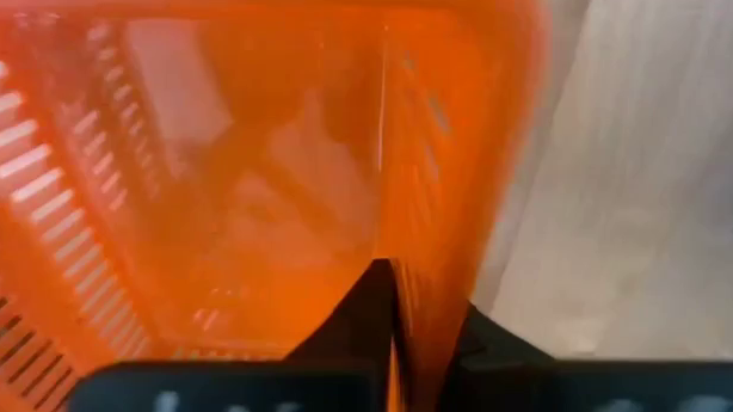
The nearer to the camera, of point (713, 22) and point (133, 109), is point (713, 22).
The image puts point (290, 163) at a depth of eleven centimetres.
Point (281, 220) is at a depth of twelve centimetres.
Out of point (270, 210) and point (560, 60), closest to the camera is point (560, 60).
